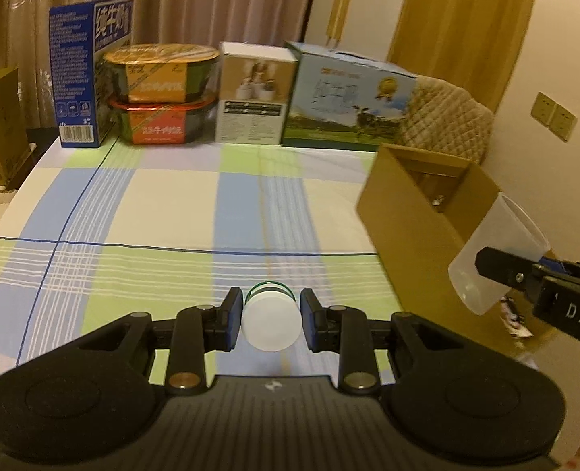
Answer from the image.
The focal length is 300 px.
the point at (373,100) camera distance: 567 millimetres
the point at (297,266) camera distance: 390 millimetres
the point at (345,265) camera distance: 409 millimetres
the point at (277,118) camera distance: 554 millimetres
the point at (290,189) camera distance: 501 millimetres
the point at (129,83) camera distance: 398 millimetres
